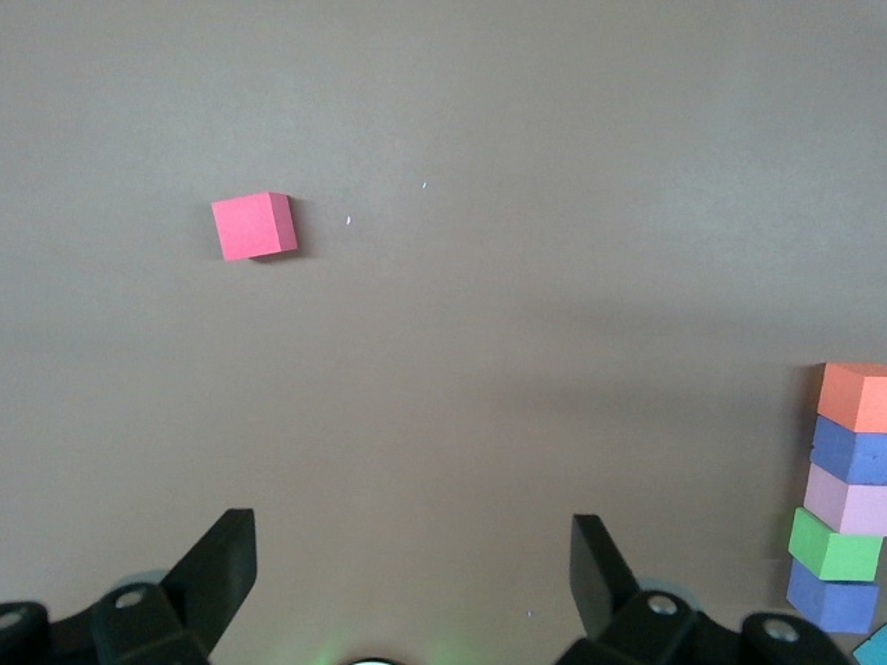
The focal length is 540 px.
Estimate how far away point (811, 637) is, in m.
0.094
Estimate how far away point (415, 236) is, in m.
0.591
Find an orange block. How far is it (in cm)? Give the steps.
Position in the image: (854, 387)
Opposite edges: (852, 363), (852, 430)
Apparent span = 430 − 363 = 67 px
Physical span ≈ 7.3 cm
Distance = focal length × physical span / apparent span = 540 × 7.3 / 67 = 58.8 cm
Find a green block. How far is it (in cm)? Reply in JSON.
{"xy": [839, 557], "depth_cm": 59.2}
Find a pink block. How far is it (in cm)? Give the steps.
Position in the image: (254, 222)
Opposite edges: (220, 232), (292, 218)
Apparent span = √((292 − 220)² + (232 − 218)²) = 73 px
Physical span ≈ 7.4 cm
Distance = focal length × physical span / apparent span = 540 × 7.4 / 73 = 54.7 cm
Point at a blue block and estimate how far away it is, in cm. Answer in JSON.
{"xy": [854, 457], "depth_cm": 56.4}
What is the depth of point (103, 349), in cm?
62.2
